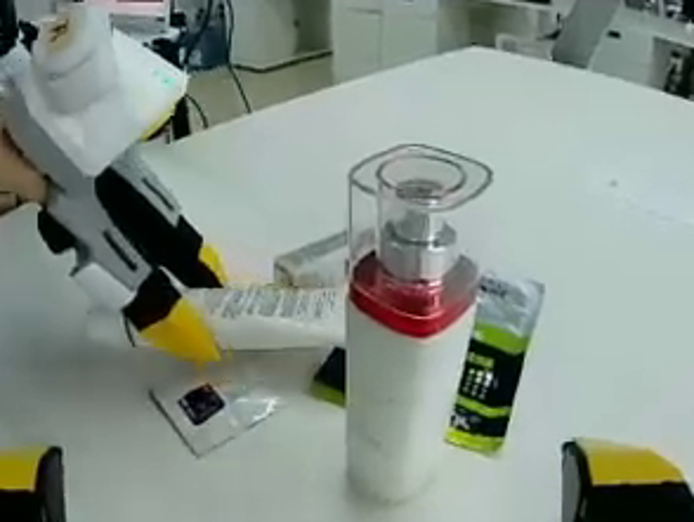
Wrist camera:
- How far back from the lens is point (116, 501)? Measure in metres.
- 0.219 m.
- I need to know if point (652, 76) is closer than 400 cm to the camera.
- Yes.
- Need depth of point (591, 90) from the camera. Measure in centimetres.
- 82.1 cm.
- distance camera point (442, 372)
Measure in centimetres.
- 17.6 cm.
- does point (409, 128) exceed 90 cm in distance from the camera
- No.
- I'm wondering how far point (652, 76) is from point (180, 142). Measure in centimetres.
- 231.4 cm.
